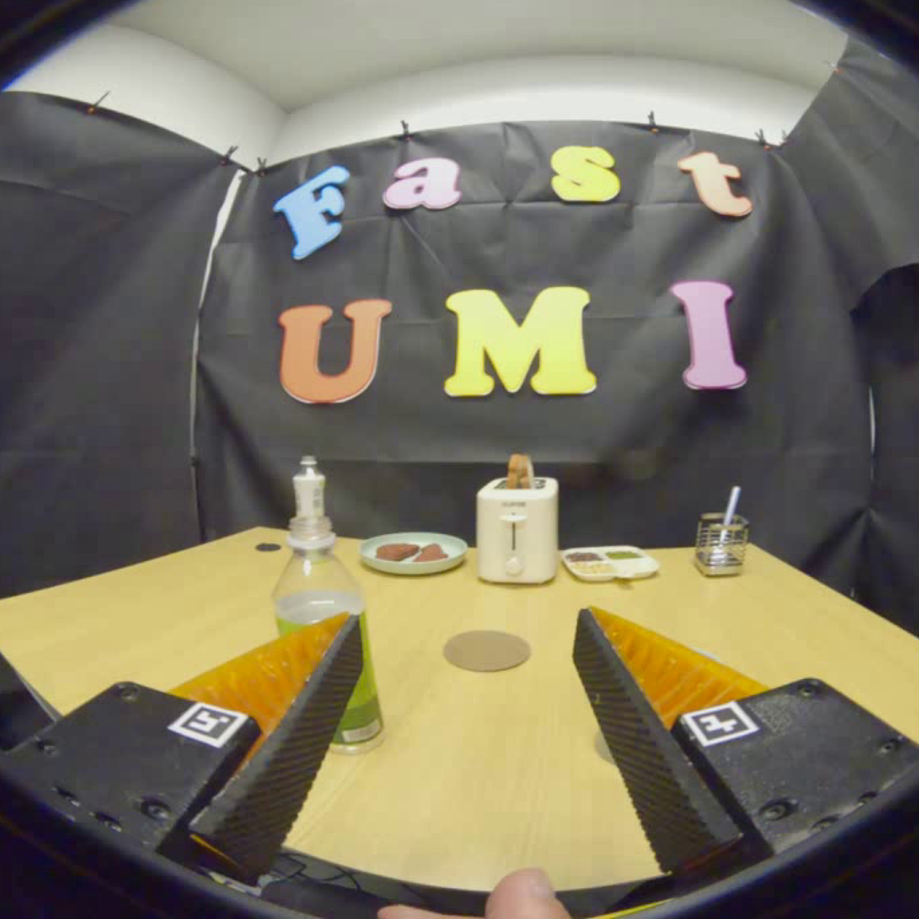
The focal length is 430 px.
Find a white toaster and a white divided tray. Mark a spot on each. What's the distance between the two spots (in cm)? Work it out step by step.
White toaster: at (517, 530), depth ~ 63.7 cm
White divided tray: at (609, 564), depth ~ 67.0 cm
Offset in the image plane ~ 17.9 cm
Depth offset = 67.0 - 63.7 = 3.3 cm
Distance = sqrt(offset in the image plane**2 + depth offset**2) = sqrt(17.9**2 + 3.3**2) = 18.2 cm
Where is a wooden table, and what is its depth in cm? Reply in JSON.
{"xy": [812, 624], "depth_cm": 36.1}
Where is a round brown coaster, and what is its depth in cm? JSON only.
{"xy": [487, 651], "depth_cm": 41.3}
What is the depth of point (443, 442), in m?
0.98
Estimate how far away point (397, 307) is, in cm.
102.9
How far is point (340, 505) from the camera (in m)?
1.01
